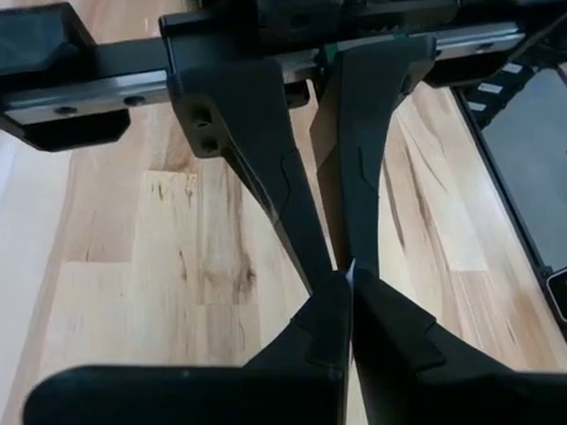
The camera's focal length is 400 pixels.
Operator: From where this photo was taken, how far away is the point at [387, 199]? No need to be exact. Spell it out.
Robot: Thirty-seven centimetres
Operator: What distance is the point at [521, 260] from the camera at? No need to be exact. Spell it out.
Robot: Thirty-eight centimetres
Operator: What distance separates the point at [509, 241] from the point at [518, 388]? No need to be exact. Spell it out.
Robot: Forty-one centimetres
Operator: how far past the point at [518, 388] is the point at [546, 77], depth-wise
No need to be exact. Spell it out.
Robot: Two hundred twenty-eight centimetres
Operator: The point at [10, 226] closer than the point at [509, 241]?
Robot: Yes
Operator: Please report the distance between the lens and the point at [284, 103]. No need to be exact. Spell it out.
Robot: Eleven centimetres
